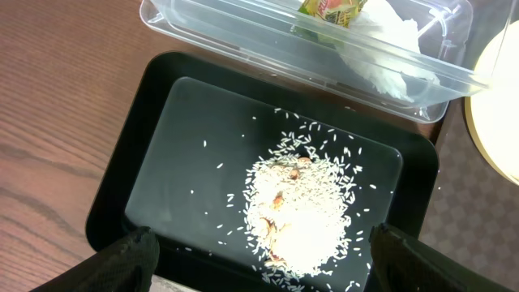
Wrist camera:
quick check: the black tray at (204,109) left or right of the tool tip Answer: Left.
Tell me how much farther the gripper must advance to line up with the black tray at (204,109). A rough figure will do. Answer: Around 19 cm.
